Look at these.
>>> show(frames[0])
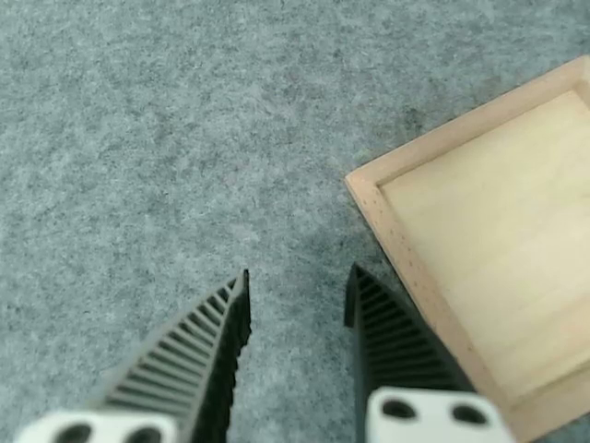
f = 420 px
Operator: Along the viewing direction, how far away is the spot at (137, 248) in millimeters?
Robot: 191
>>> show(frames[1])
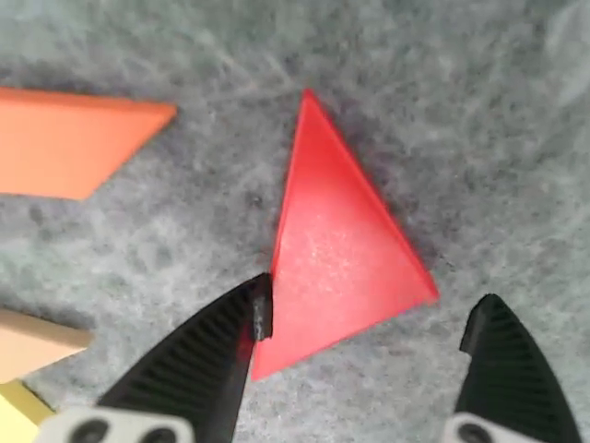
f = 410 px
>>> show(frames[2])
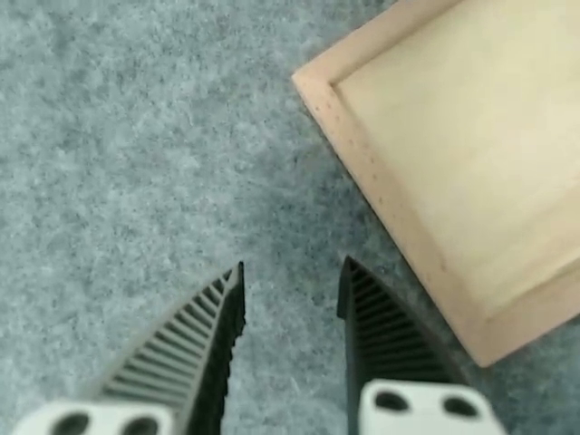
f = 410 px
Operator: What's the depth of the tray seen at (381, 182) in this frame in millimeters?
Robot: 145
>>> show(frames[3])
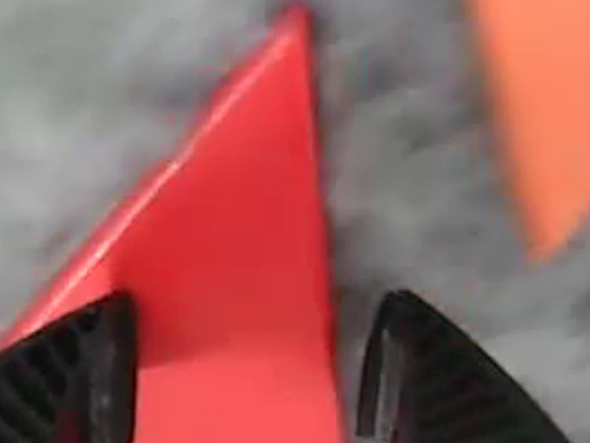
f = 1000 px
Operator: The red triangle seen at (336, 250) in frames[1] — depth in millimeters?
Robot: 114
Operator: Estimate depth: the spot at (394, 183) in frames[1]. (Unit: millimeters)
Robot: 115
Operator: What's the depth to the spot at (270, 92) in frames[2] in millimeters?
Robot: 154
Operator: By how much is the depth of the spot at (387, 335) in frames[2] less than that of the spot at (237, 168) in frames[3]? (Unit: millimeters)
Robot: 20
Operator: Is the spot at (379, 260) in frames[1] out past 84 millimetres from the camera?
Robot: Yes
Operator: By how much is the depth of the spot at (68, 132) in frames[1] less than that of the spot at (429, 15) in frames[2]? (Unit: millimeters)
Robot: 45
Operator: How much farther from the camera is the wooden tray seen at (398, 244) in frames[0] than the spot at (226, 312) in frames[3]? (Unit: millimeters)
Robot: 51
